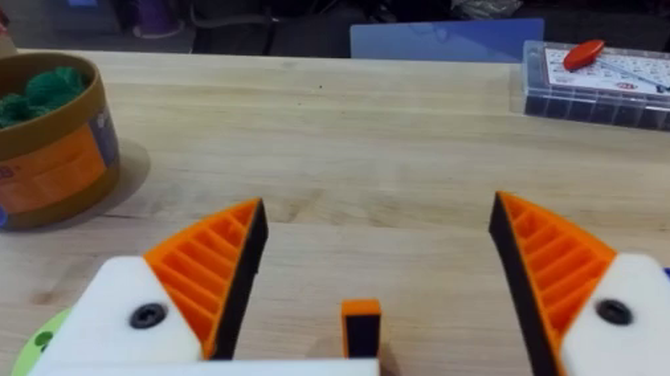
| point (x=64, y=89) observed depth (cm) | 41.3 |
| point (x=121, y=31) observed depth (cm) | 296.2 |
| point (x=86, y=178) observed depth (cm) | 41.8 |
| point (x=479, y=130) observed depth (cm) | 50.6 |
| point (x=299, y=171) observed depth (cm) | 46.3 |
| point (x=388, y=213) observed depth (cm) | 41.3 |
